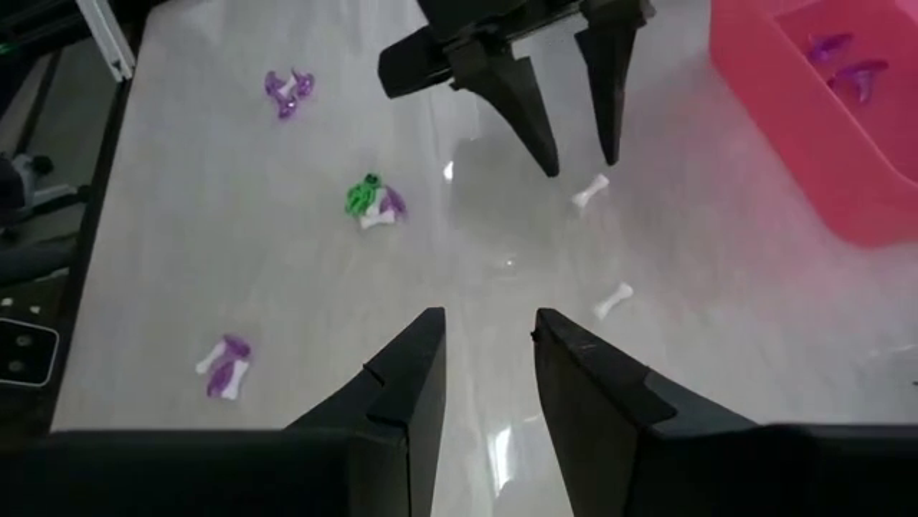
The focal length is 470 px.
gripper pushed 7 centimetres where it points... still short of the pink bin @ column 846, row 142?
Answer: Yes.
What planar nudge makes the fingers point straight at the pink bin?
Answer: Right 16.0 centimetres and up 3.1 centimetres.
